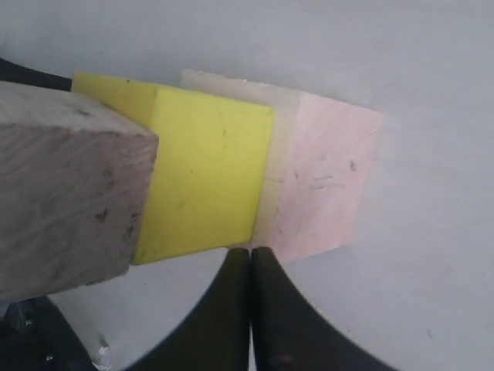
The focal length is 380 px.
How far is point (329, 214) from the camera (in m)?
0.19
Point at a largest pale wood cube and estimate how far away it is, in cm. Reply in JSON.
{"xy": [76, 161], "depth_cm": 10.8}
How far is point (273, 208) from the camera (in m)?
0.16
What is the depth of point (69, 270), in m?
0.11
